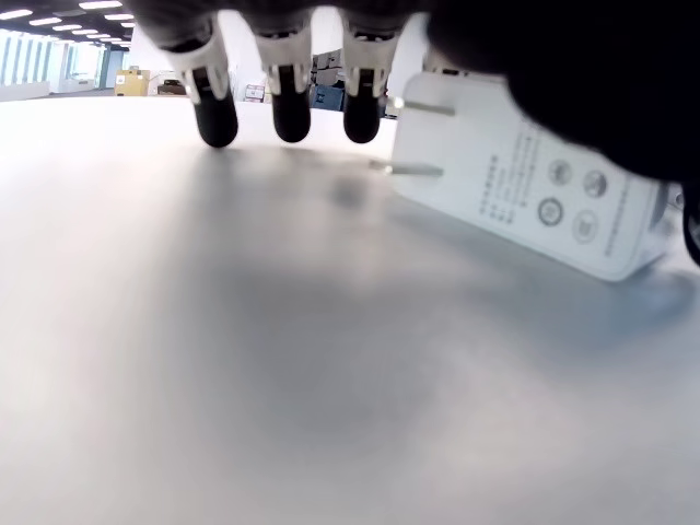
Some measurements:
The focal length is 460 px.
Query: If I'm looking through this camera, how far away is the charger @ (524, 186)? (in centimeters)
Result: 8.2 cm
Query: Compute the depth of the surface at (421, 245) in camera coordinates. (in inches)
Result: 3.0 in
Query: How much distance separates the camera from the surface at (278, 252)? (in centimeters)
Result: 6.5 cm
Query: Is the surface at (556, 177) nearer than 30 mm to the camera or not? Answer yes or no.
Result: no
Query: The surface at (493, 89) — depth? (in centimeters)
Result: 8.2 cm
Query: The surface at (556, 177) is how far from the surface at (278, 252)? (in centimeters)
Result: 5.2 cm
